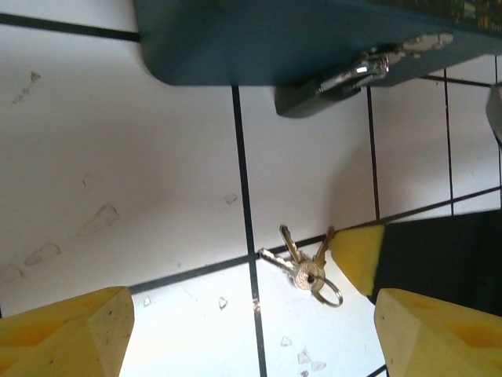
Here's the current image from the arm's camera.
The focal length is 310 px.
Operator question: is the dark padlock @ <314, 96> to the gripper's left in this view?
No
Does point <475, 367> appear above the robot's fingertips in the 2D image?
No
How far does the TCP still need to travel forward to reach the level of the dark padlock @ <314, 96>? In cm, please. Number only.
7.5
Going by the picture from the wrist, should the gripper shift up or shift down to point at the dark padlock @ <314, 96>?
up
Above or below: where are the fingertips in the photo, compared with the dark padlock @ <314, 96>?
Below
